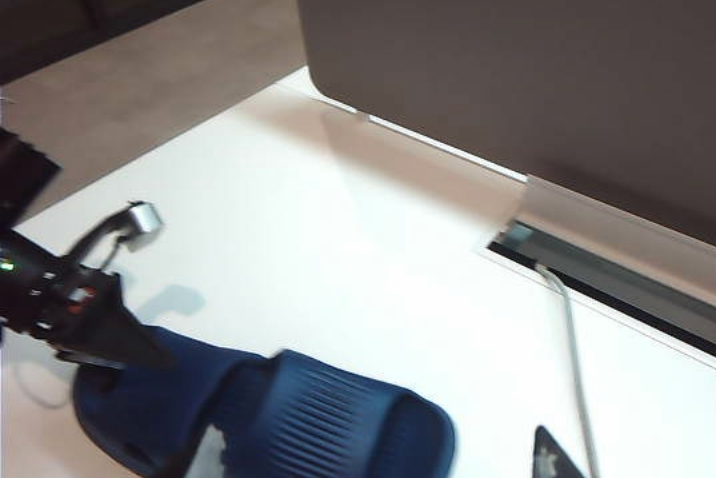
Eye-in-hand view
Prompt: Estimate the straight-line distance from the gripper tips to the slippers seen at (335, 433).
Response: About 385 millimetres.

